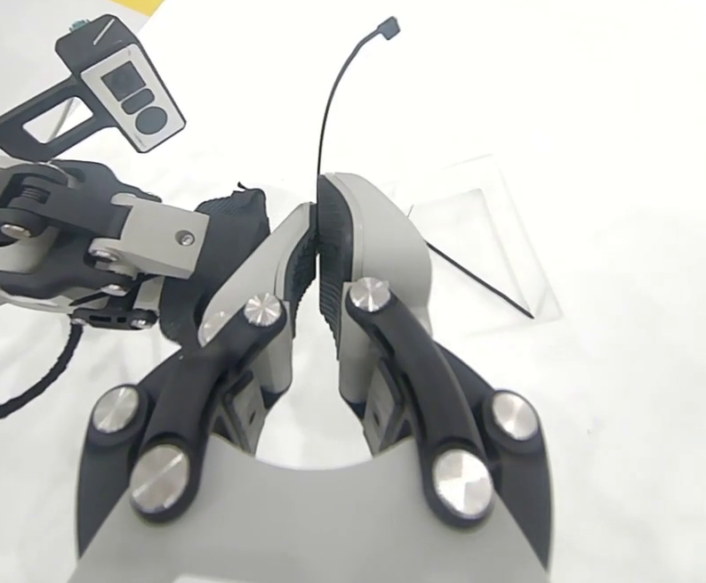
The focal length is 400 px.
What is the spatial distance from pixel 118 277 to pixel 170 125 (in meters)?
0.109

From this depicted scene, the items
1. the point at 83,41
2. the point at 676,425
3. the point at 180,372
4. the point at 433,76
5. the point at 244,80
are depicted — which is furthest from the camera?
the point at 244,80

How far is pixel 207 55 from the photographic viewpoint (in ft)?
1.052

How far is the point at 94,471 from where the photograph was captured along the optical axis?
2.65 inches

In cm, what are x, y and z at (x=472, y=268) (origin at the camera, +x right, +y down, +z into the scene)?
(7.2, -1.7, 25.5)

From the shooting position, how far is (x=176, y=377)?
0.243 feet

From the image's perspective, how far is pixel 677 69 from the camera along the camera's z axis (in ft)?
0.825

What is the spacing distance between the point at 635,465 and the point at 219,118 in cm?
34.3

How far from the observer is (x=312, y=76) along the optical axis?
0.298 m

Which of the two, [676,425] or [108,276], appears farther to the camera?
[676,425]

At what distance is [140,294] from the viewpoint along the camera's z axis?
14.5 cm

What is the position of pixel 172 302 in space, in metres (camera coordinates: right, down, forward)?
(-0.064, 0.003, 0.137)

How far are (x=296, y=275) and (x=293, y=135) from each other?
8.77 inches

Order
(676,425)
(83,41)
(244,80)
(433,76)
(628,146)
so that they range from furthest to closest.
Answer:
(244,80)
(433,76)
(628,146)
(676,425)
(83,41)

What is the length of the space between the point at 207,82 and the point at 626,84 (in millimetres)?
322

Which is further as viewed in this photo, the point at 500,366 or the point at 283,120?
the point at 283,120

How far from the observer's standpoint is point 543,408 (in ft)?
0.784

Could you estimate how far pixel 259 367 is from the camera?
8.4 centimetres

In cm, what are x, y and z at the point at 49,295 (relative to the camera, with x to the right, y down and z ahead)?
(-9.7, 0.1, 12.1)

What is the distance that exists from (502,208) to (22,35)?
2.063 m

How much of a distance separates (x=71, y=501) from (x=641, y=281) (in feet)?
1.204

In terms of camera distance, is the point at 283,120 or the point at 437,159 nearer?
the point at 437,159

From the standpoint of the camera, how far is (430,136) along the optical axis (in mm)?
274
